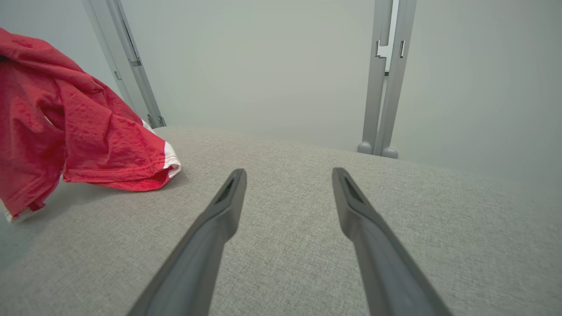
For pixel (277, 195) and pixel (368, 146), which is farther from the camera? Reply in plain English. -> Pixel (368, 146), it's more distant.
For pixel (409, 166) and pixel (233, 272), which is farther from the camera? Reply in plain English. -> Pixel (409, 166), it's more distant.
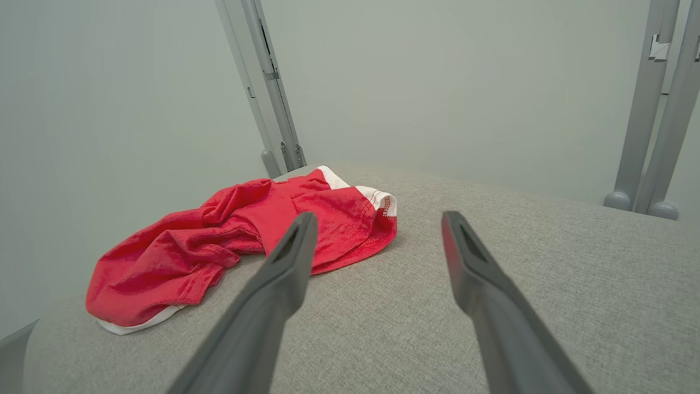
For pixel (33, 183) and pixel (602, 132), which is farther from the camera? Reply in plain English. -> Pixel (33, 183), it's more distant.
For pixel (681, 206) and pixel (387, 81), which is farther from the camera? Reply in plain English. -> Pixel (387, 81), it's more distant.
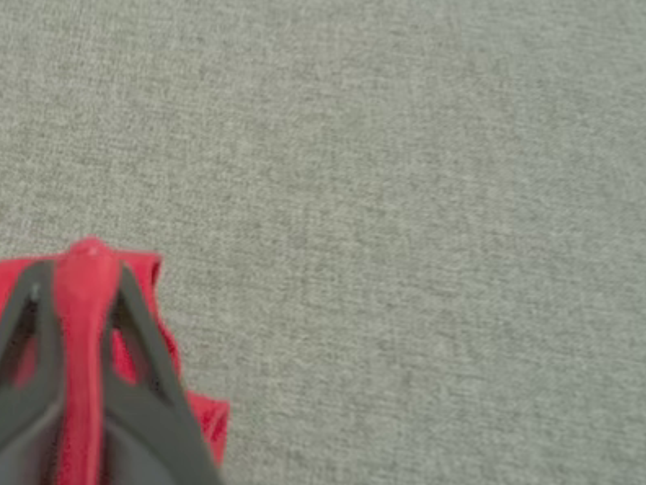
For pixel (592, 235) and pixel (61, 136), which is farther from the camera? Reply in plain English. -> Pixel (592, 235), it's more distant.
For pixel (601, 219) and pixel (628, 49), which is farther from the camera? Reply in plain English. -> Pixel (628, 49), it's more distant.
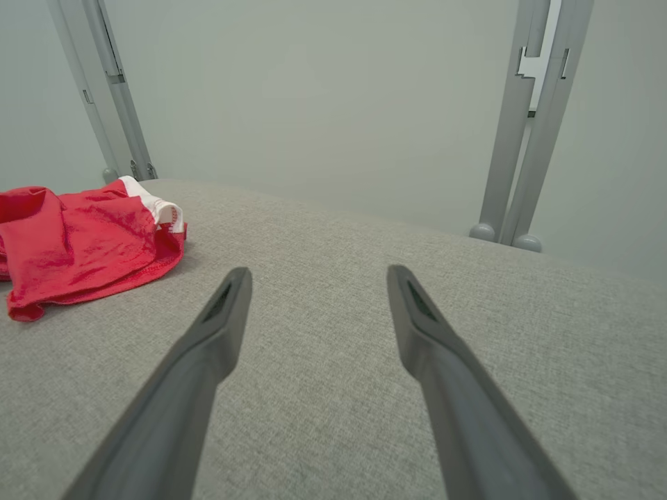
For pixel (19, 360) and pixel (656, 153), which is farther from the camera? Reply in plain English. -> Pixel (656, 153), it's more distant.
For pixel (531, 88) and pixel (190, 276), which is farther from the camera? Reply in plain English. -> Pixel (531, 88), it's more distant.
